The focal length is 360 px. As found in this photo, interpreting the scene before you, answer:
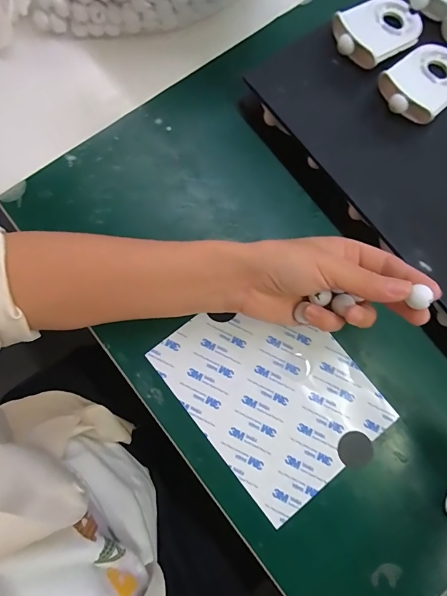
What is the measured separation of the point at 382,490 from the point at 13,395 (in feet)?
1.565

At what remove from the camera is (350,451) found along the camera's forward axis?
29.8 centimetres

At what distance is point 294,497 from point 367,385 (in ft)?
0.360

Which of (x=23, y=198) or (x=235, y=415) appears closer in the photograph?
(x=235, y=415)

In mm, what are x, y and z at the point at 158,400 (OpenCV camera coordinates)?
(-53, 85, 300)

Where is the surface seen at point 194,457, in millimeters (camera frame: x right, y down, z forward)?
(-23, 129, 292)

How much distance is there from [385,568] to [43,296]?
1.092ft

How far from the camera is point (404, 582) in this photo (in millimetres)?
281

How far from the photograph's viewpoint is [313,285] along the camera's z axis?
0.244 metres

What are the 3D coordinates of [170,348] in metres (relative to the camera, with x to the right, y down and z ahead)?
(-0.046, 0.043, 0.310)

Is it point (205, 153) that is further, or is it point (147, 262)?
point (205, 153)

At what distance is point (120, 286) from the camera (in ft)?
0.835

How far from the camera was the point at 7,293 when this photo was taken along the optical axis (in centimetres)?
25.4

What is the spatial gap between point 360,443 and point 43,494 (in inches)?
9.43

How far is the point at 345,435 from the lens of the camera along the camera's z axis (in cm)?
30.0

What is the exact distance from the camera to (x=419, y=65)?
12.97 inches

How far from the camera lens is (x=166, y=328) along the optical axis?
12.31 inches

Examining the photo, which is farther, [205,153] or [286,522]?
[205,153]

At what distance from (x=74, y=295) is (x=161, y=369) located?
0.097 meters

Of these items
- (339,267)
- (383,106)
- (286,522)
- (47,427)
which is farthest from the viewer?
(47,427)

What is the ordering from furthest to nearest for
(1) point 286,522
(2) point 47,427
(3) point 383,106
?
(2) point 47,427 → (3) point 383,106 → (1) point 286,522

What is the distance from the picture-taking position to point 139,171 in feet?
1.124

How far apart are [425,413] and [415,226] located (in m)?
0.160
